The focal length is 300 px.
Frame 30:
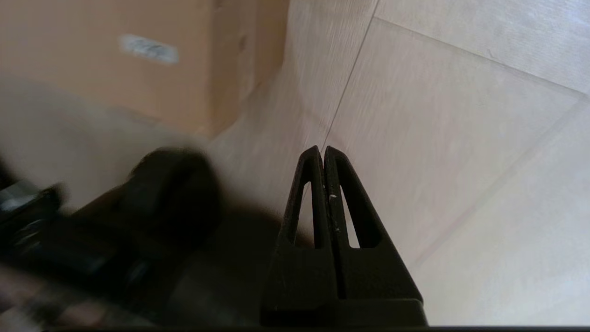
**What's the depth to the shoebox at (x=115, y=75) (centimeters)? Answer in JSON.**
{"estimate_cm": 22.0}

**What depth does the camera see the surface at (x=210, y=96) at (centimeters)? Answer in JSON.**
{"estimate_cm": 20.5}

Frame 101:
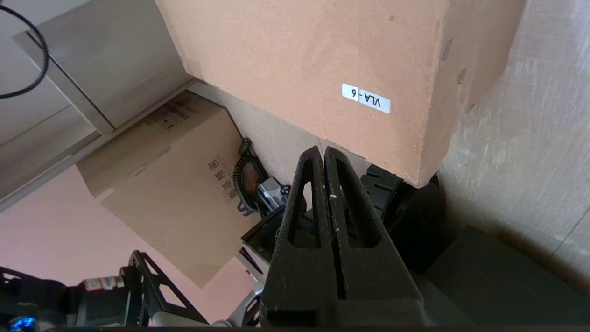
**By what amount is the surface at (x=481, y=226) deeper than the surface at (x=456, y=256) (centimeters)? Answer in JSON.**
{"estimate_cm": 7.1}

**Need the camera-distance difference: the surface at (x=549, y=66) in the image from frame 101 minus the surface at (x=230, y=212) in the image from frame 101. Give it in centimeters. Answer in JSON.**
{"estimate_cm": -81.1}

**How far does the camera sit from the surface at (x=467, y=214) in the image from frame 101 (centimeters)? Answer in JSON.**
{"estimate_cm": 42.7}

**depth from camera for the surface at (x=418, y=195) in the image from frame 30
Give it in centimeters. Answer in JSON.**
{"estimate_cm": 38.6}

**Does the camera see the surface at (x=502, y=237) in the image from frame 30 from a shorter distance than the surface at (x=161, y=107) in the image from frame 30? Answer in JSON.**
{"estimate": false}

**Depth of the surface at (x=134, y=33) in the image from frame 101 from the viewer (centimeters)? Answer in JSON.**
{"estimate_cm": 69.3}

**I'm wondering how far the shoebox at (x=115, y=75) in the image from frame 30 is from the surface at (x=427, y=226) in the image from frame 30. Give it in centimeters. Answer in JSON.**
{"estimate_cm": 39.4}

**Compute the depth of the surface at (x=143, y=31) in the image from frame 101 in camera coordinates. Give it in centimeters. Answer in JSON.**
{"estimate_cm": 70.0}

